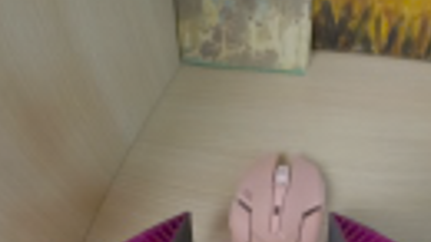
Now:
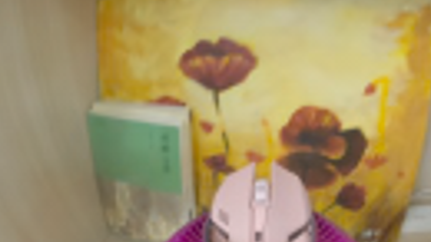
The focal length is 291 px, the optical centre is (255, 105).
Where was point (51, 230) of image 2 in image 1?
[109, 25]
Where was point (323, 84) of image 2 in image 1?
out of view
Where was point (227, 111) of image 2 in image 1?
out of view
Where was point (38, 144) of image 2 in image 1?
out of view
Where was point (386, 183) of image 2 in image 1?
out of view
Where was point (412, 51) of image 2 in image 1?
out of view
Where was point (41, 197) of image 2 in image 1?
out of view
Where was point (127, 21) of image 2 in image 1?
out of view
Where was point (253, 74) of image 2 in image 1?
out of view
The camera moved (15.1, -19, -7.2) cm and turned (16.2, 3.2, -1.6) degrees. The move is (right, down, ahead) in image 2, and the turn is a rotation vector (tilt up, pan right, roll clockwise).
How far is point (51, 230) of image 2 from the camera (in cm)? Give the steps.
Same point in image 1: (109, 25)
Lens distortion: too large to triangulate
Estimated depth ≈ 30.8 cm
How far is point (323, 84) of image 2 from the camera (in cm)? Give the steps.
Same point in image 1: out of view, so can't triangulate
Estimated depth ≈ 35.9 cm
